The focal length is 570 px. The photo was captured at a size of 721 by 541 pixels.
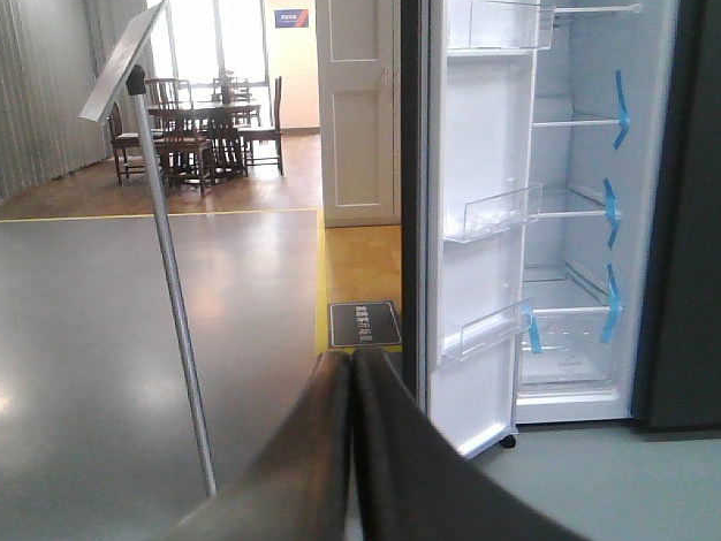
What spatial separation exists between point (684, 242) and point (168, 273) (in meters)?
1.222

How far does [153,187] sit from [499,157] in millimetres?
738

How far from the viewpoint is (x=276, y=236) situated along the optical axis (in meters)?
3.771

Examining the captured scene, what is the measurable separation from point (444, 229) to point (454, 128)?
208 mm

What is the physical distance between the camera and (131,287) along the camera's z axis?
296.0 centimetres

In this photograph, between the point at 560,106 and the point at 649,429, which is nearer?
the point at 649,429

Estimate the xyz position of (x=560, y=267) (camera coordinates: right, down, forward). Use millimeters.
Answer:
(686, -11, 1982)

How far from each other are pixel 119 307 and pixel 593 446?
6.881 feet

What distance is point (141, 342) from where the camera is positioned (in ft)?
7.654

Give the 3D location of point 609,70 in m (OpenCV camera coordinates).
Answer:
(0.697, -0.560, 1.597)

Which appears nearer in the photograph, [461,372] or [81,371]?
[461,372]

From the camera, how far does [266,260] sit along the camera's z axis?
329.4cm

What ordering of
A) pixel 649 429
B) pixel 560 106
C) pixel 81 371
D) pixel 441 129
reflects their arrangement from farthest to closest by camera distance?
pixel 81 371 → pixel 560 106 → pixel 649 429 → pixel 441 129

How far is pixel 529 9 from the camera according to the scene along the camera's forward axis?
3.839 ft

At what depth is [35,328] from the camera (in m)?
2.500

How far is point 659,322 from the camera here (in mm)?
1525

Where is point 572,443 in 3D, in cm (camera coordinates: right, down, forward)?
(58.6, 47.7, 162.1)

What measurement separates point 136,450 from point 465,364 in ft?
3.223

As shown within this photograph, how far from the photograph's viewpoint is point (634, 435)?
1645 mm

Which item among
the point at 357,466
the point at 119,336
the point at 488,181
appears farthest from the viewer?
the point at 119,336

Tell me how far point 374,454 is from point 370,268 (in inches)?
118.80

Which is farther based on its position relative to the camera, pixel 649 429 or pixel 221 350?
pixel 221 350

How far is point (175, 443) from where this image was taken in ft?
5.530
